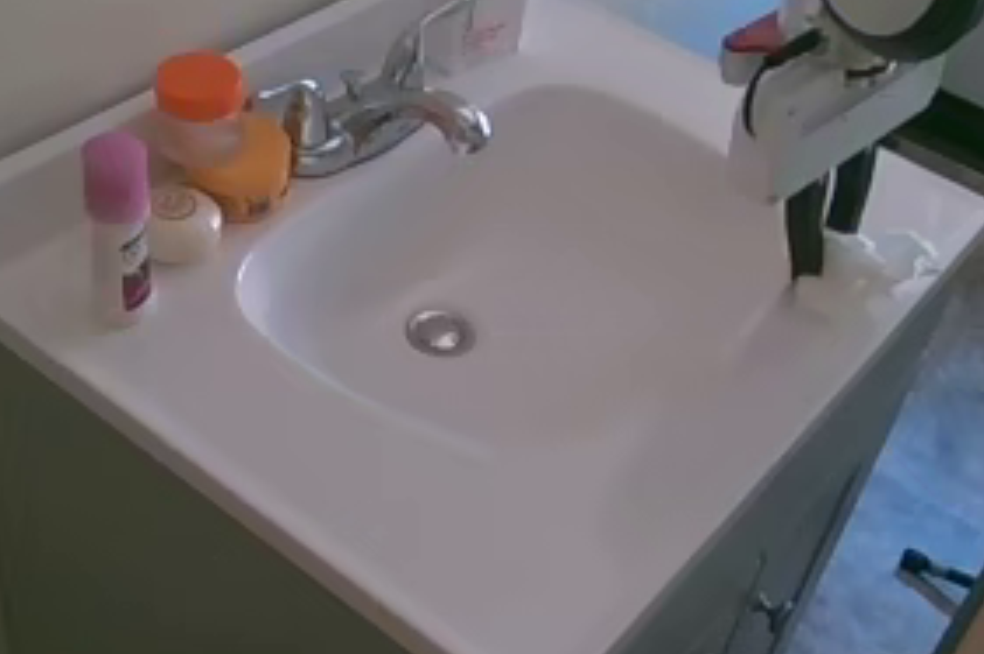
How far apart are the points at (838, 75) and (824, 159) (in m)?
0.056
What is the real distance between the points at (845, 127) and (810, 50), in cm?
6.7
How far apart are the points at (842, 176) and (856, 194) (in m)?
0.015
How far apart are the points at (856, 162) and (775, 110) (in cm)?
13.9
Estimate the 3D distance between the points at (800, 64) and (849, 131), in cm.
7.1
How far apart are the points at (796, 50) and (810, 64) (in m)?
0.022
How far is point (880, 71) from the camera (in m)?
0.867
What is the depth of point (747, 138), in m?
0.848
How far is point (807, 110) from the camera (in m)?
0.847
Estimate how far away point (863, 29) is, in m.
0.720
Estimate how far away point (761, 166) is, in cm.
84.8
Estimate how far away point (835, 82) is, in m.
0.856
